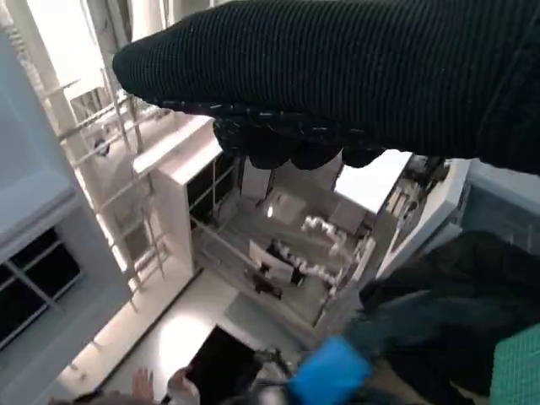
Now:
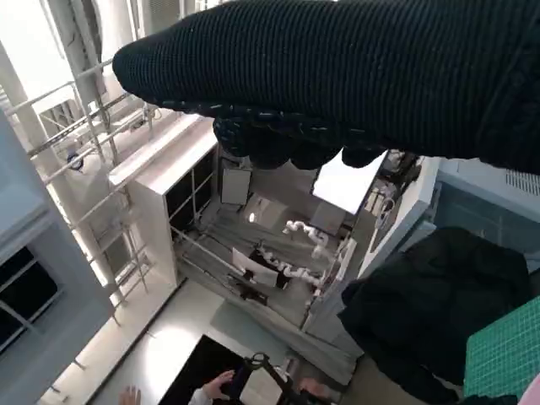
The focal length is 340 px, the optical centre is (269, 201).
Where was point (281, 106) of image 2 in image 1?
on the gripper
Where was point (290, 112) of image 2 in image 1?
on the gripper
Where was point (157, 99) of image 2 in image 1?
on the gripper
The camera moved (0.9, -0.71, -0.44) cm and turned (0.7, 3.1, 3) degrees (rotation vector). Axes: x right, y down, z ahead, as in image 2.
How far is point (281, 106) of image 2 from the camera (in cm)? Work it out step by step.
In image 1: it moves with the camera, so can't triangulate
Depth: about 7.0 cm
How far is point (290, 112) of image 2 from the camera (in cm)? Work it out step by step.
In image 1: it moves with the camera, so can't triangulate
Depth: about 7.0 cm
